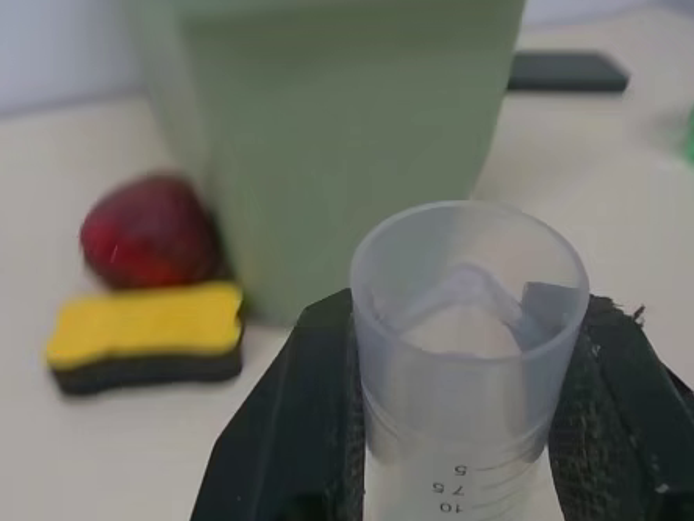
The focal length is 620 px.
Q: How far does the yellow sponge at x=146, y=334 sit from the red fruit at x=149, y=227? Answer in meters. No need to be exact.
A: 0.04 m
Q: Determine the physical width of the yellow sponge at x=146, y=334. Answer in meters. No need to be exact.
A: 0.04 m
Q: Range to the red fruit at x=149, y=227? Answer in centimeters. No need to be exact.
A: 25 cm
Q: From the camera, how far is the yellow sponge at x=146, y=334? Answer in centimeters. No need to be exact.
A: 23 cm
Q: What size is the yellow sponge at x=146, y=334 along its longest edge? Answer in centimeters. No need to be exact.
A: 7 cm
